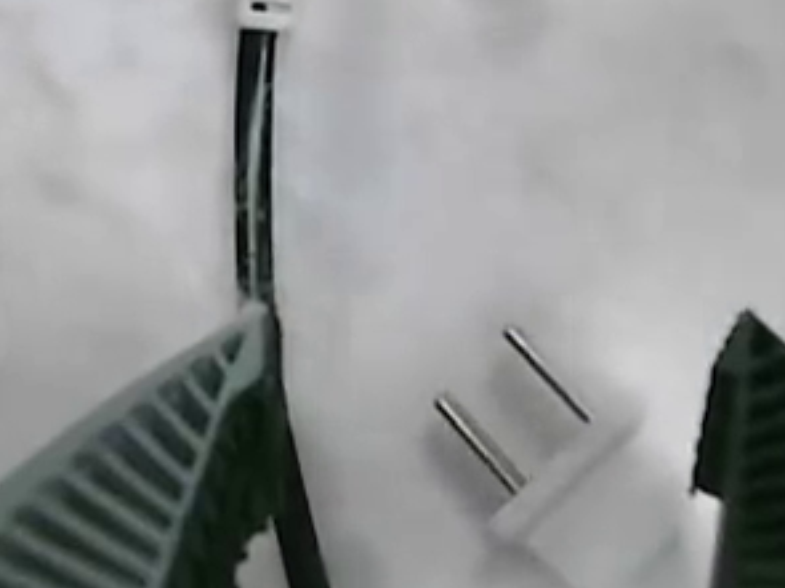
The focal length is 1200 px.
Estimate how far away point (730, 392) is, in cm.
11.2
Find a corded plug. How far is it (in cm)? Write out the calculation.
Location: (600, 517)
Edges: (532, 555), (631, 413)
Span in pixels = sqrt((631 - 532)**2 + (555 - 413)**2) = 173 px
True span ~ 2.2 cm
Distance from the camera = focal length * true span / span in pixels = 1200 * 2.2 / 173 = 15.3 cm
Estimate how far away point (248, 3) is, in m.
0.162
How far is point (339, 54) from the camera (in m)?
0.165
